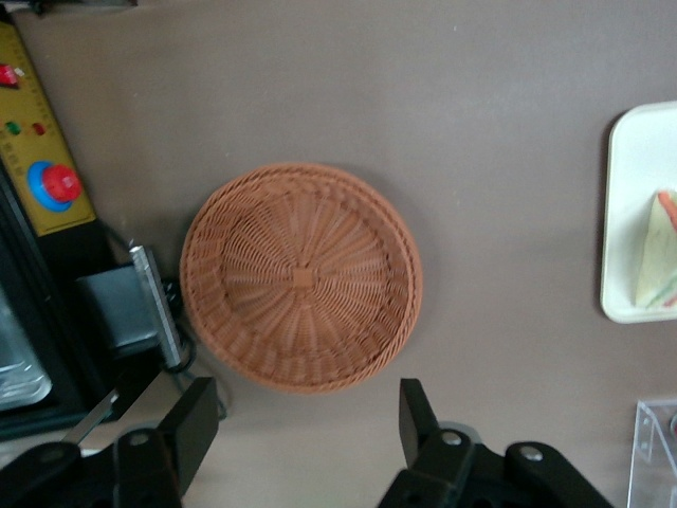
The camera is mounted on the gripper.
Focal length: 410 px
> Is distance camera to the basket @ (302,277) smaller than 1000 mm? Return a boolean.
true
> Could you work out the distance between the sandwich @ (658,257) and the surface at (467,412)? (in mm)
approx. 319 mm
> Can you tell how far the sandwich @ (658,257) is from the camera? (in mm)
approx. 503 mm
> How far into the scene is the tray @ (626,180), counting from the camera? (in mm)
approx. 485 mm
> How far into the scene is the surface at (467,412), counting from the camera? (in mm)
approx. 592 mm
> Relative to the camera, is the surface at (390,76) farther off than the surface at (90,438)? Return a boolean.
false
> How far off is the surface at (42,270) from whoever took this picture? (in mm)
approx. 429 mm
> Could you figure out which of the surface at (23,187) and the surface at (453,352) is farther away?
the surface at (453,352)
